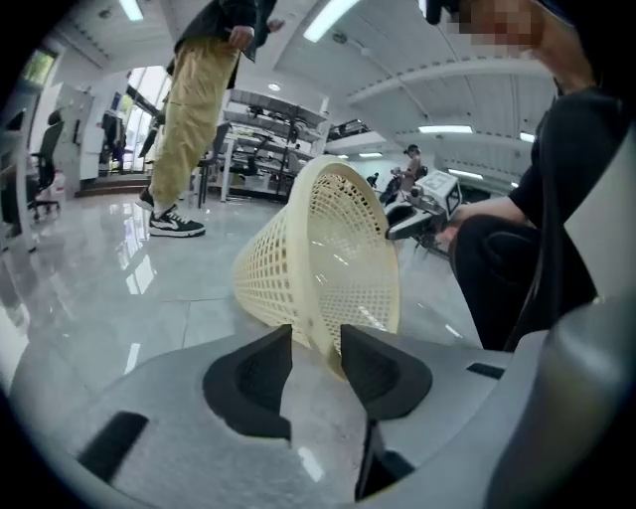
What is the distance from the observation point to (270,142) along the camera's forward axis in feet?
7.061

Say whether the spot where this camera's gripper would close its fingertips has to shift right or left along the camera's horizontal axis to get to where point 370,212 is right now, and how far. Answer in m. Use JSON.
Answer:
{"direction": "right", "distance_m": 0.094}

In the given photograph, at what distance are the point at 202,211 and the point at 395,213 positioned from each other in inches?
54.16

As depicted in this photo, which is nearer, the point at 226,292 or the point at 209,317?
the point at 209,317

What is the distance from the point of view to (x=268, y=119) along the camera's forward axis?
1.958 meters

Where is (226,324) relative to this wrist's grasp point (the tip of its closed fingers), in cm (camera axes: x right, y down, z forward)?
(-19.9, 9.6, 16.0)

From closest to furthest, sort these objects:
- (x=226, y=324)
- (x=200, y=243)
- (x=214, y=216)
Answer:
1. (x=226, y=324)
2. (x=200, y=243)
3. (x=214, y=216)

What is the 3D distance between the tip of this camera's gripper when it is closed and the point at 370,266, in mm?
209

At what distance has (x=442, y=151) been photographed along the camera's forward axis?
3.385 meters

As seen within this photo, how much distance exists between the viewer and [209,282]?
14.44 inches

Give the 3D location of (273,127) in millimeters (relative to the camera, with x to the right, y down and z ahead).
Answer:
(-813, -2350, 2274)

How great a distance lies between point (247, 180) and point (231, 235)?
217.8cm

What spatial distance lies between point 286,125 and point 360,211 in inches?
113.21

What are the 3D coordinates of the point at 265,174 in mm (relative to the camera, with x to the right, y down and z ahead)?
(-910, -1397, 2411)

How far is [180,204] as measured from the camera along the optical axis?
1.131 metres

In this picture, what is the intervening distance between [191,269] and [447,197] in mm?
677

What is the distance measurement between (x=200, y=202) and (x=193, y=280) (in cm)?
113.8

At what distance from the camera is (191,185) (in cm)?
210.0

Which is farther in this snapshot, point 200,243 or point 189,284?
point 200,243

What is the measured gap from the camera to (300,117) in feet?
7.157

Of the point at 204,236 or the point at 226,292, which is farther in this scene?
the point at 204,236

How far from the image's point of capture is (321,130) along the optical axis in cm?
273.9

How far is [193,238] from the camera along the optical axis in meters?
0.584

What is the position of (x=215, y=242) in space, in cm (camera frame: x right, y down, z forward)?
(-46.1, -5.1, 60.3)

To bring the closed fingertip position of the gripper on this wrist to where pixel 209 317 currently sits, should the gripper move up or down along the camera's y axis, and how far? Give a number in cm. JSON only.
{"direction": "down", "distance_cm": 8.6}

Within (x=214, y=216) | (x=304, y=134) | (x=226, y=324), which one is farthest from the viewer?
(x=304, y=134)

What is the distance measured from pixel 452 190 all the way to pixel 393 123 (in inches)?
192.58
